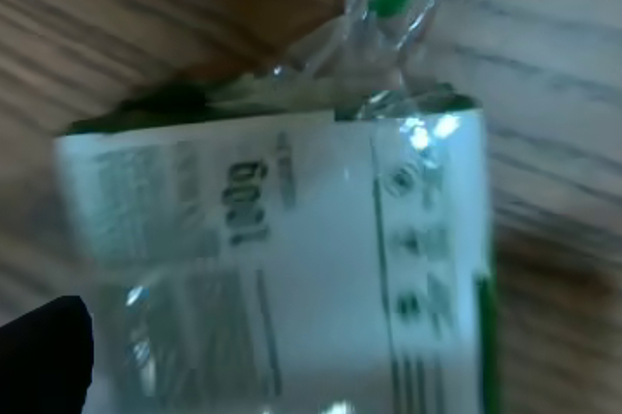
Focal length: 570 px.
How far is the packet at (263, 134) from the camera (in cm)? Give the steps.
Physical size ≈ 5.4 cm
Edges: (65, 132), (482, 138)
Size in pixels = √((482 - 65)² + (138 - 132)²) = 417 px
Distance = focal length · physical size / size in pixels = 570 · 5.4 / 417 = 7.4 cm
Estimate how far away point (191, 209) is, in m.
0.073
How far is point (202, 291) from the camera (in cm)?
7.5
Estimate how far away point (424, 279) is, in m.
0.075
